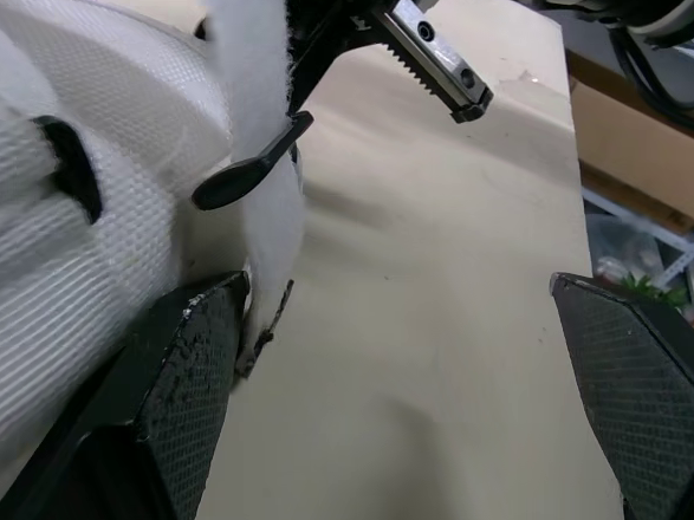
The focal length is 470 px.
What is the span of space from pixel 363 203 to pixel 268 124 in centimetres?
9.6

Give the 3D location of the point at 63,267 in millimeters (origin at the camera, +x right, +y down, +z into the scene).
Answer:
(-38, 1, 62)

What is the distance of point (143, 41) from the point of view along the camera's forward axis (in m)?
0.090

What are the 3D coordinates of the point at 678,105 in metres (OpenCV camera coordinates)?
(0.178, -0.083, 0.243)

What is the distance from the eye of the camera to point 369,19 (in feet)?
0.452

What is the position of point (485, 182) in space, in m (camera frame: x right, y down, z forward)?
(0.067, -0.037, 0.223)

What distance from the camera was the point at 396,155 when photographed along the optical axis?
21.4 cm

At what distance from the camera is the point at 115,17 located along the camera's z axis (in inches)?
3.59

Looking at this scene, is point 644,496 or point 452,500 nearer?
point 644,496

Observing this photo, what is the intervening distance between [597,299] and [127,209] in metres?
0.080

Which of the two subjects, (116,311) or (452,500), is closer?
(116,311)

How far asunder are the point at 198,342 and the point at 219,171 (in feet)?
0.102

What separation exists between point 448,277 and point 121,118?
4.74 inches

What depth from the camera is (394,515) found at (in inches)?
4.08

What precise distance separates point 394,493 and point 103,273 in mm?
80

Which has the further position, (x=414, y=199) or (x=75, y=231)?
(x=414, y=199)

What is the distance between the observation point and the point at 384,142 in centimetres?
21.8

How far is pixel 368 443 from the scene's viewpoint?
113mm

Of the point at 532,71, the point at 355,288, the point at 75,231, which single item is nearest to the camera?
the point at 75,231

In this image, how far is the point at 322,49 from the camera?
144mm

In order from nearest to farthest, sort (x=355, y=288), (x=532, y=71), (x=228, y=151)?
1. (x=228, y=151)
2. (x=355, y=288)
3. (x=532, y=71)

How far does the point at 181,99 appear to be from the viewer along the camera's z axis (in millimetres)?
86

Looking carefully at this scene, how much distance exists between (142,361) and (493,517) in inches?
3.57
